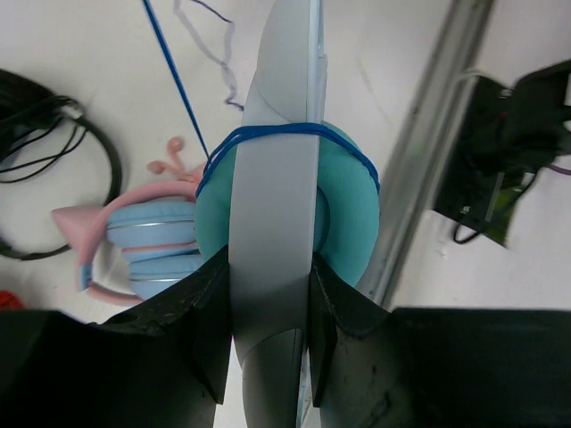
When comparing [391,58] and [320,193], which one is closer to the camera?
[320,193]

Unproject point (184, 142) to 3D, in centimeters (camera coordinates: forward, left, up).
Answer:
(39.1, 11.3, 8.4)

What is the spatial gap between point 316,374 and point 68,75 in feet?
1.375

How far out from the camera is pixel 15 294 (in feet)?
1.133

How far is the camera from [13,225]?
0.351 m

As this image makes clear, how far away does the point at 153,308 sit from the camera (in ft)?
0.270

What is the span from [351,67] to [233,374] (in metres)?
0.390

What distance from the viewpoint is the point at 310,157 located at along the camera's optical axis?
0.394 feet

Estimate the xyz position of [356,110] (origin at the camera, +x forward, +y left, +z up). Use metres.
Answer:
(0.434, -0.088, 0.133)

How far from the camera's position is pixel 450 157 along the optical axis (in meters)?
0.443

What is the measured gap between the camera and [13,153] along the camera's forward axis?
1.171 ft

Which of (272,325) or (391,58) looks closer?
(272,325)

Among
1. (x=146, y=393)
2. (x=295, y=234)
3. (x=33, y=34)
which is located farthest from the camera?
(x=33, y=34)

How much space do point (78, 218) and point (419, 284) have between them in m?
0.374

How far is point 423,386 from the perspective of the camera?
0.103 ft

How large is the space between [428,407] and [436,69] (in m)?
0.527

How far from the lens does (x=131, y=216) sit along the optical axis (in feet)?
1.002
